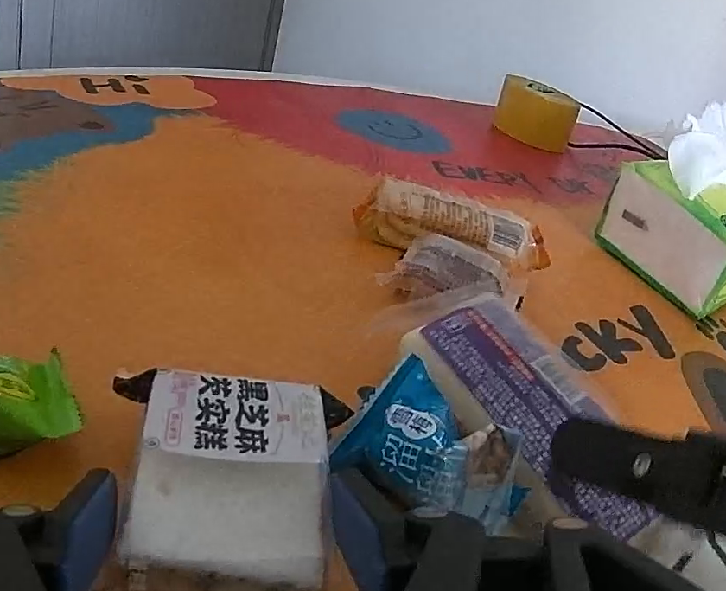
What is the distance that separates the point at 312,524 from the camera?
0.132 meters

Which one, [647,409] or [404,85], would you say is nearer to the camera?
[647,409]

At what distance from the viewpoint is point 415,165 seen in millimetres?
440

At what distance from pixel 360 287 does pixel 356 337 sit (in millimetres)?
38

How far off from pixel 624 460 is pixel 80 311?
19.0 centimetres

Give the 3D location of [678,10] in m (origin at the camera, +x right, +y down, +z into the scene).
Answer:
(0.486, -0.413, 0.803)

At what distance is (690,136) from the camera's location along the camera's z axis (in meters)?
0.372

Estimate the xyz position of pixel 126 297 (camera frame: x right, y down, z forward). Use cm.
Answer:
(-9.1, 0.0, 23.8)

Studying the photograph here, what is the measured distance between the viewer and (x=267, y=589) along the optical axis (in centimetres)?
12.1

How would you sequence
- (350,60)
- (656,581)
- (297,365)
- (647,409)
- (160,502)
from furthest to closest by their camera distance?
(350,60) > (647,409) > (297,365) > (160,502) > (656,581)

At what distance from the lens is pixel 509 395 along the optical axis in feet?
0.614

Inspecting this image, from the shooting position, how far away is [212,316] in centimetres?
24.3

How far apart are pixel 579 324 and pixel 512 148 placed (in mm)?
271

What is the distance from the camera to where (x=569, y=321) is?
31.7 centimetres

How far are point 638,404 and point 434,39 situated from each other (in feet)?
3.879

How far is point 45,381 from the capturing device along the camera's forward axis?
169 millimetres

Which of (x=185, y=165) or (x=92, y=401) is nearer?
(x=92, y=401)

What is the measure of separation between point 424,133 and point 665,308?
0.242 metres

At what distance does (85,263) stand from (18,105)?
0.208 m

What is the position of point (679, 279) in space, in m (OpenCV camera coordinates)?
(0.201, -0.012, 0.370)

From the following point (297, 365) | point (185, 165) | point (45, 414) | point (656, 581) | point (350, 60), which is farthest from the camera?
point (350, 60)

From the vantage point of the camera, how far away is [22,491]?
15.3 cm

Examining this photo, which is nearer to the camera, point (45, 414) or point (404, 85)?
point (45, 414)
